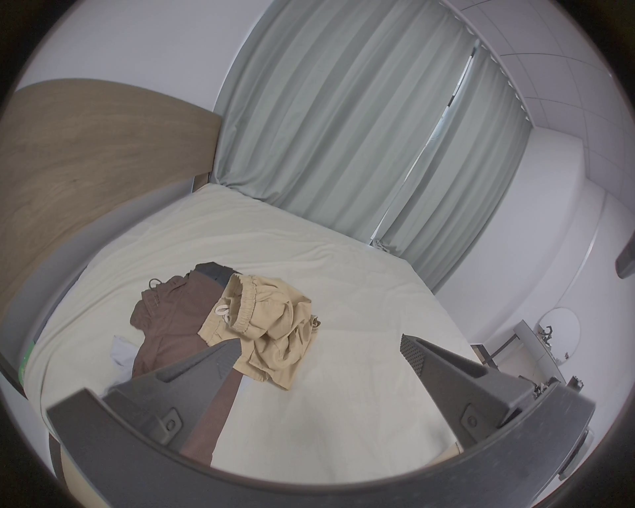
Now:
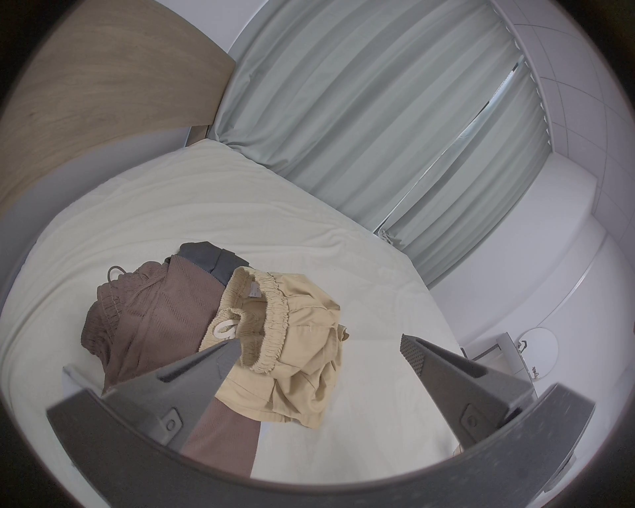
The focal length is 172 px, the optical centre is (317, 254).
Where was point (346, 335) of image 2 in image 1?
[318, 322]
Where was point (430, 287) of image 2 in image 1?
[436, 287]
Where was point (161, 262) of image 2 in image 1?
[183, 276]
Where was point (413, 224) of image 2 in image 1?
[404, 229]
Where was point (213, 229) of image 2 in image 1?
[218, 254]
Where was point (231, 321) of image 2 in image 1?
[226, 306]
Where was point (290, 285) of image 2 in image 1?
[262, 280]
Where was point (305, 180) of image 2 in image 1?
[297, 206]
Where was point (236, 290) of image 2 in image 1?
[232, 289]
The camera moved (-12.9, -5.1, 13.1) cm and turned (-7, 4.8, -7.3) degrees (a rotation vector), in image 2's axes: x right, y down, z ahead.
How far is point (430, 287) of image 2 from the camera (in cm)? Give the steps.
In image 1: (436, 287)
Lens distortion: too large to triangulate
Depth by eye ~ 205.5 cm
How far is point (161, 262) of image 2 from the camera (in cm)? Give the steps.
In image 1: (183, 276)
Lens distortion: too large to triangulate
Depth by eye ~ 25.1 cm
